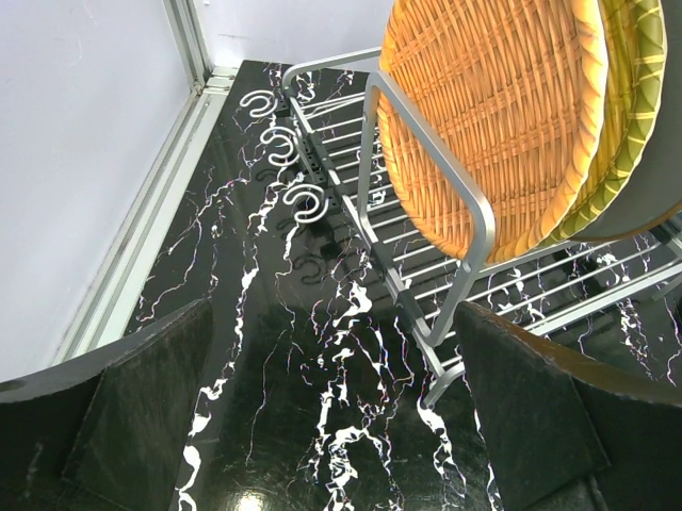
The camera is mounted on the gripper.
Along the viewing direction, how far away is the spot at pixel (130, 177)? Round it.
Its depth is about 0.55 m.
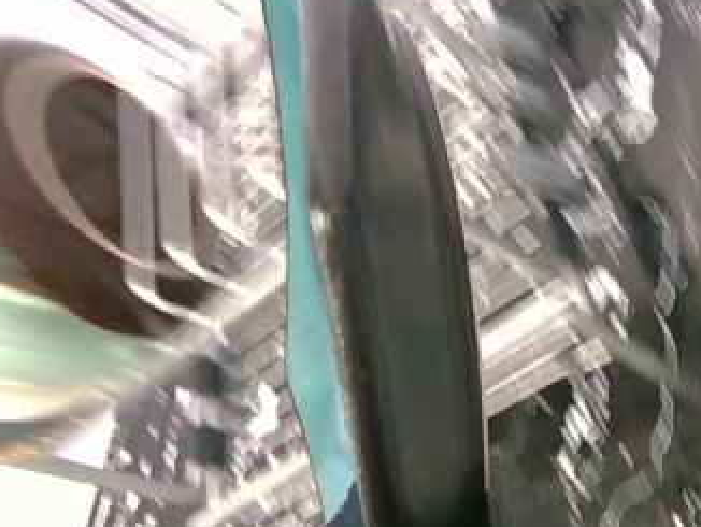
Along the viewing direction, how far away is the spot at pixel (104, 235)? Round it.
Its depth is about 0.38 m.
